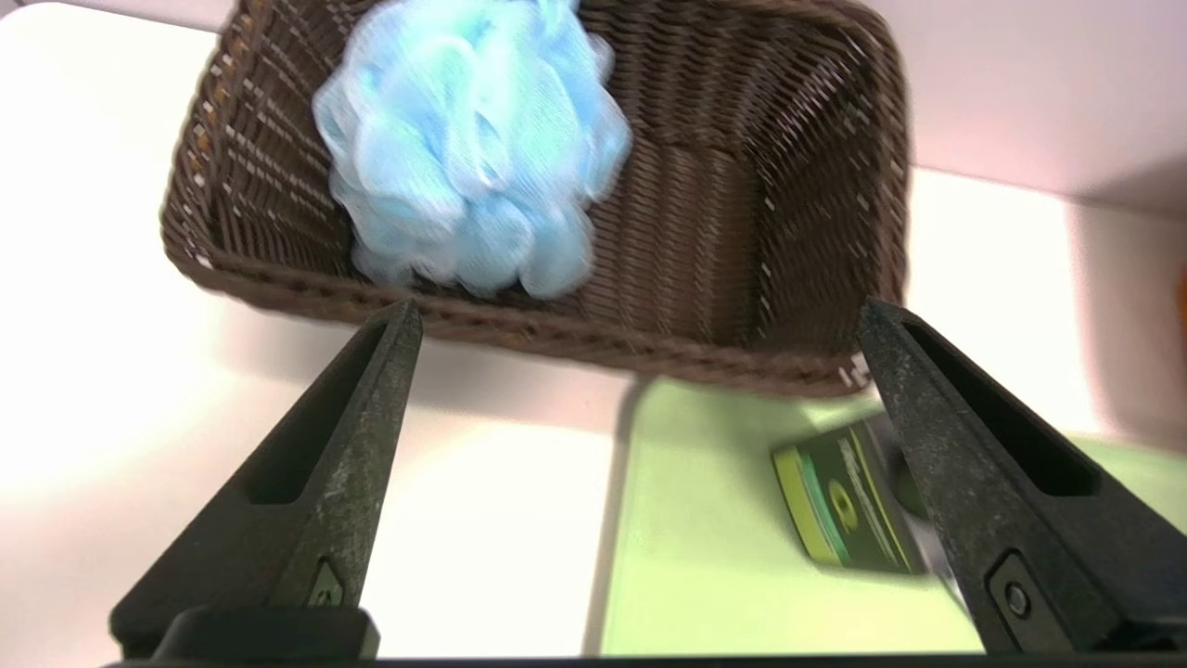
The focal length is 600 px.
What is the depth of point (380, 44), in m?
0.231
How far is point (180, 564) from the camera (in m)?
0.065
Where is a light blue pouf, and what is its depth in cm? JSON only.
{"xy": [473, 148], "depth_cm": 22.9}
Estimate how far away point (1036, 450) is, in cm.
8.2
